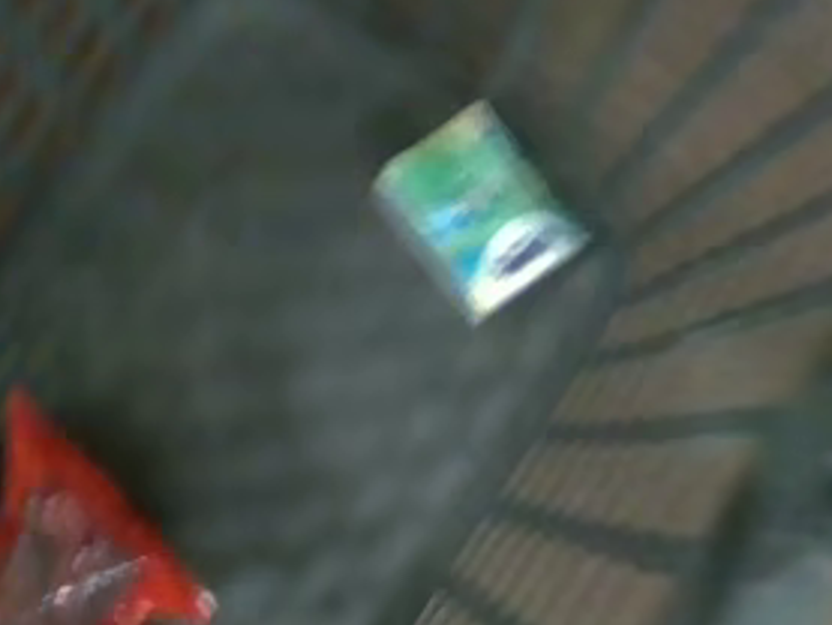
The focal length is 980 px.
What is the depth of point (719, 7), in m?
0.290
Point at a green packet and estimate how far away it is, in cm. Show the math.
Pixel: (467, 196)
Edges: (426, 139), (529, 283)
Size in pixels = sqrt((529 - 426)^2 + (283 - 139)^2) = 177 px
Physical size: about 7.4 cm
Distance = focal length * physical size / size in pixels = 980 * 7.4 / 177 = 41.0 cm
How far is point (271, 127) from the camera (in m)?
0.426
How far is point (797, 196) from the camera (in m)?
0.277
